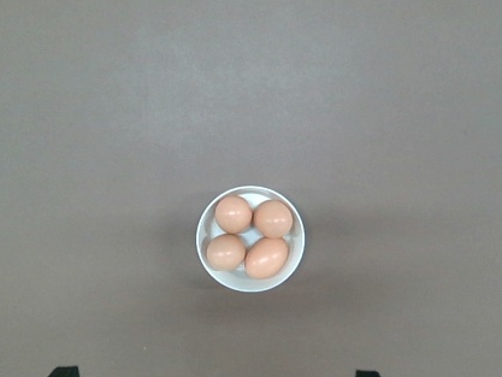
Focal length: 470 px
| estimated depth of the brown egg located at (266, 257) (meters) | 0.511 |
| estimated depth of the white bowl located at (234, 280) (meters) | 0.524 |
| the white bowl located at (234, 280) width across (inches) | 4.7 |
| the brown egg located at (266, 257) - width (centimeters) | 4.4 |
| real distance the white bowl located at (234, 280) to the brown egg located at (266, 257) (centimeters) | 4.7 |
